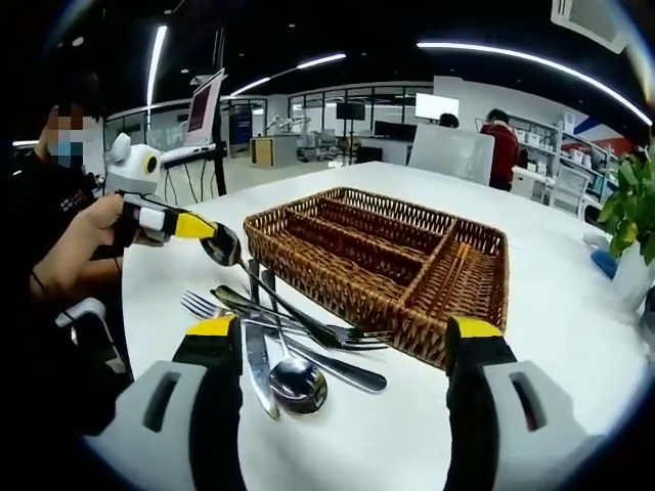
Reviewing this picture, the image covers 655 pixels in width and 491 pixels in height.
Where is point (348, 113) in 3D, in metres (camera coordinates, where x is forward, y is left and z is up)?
(3.545, -0.172, 2.126)

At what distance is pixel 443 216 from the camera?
0.35 metres

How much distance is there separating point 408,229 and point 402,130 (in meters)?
4.62

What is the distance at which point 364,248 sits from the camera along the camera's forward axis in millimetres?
274

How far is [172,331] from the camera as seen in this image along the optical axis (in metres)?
0.16

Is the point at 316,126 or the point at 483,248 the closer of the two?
the point at 483,248

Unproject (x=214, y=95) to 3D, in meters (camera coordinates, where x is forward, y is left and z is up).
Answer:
(0.477, 0.373, 0.401)

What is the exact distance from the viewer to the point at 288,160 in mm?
4820

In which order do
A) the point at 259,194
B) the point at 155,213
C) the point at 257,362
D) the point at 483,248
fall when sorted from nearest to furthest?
the point at 257,362
the point at 155,213
the point at 483,248
the point at 259,194

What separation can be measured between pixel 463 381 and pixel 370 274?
210 mm

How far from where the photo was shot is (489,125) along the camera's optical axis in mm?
1539

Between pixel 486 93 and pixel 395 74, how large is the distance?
226.9 cm

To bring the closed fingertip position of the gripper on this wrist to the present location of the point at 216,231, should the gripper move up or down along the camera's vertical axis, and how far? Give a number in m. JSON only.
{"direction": "up", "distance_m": 0.053}

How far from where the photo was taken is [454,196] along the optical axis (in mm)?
619

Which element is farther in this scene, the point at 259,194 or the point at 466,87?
the point at 466,87

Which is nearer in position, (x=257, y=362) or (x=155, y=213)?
(x=257, y=362)

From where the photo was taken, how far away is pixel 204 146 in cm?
49.7

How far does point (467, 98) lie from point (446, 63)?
0.93 meters

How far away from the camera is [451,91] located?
372.6 centimetres

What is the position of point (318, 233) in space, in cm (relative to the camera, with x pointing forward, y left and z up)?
(32.4, 3.0, -0.6)

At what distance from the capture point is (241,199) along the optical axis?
543 millimetres

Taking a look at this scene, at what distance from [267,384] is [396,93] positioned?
6.01 meters

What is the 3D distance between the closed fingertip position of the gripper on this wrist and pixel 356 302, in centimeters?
6.6

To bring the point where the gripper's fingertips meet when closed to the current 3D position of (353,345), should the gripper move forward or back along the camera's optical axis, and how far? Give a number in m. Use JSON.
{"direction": "forward", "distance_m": 0.052}

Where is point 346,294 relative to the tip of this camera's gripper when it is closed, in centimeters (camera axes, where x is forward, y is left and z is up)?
(7.1, 0.4, -0.6)

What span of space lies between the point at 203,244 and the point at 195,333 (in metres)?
0.17

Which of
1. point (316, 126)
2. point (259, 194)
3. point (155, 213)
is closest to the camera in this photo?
point (155, 213)
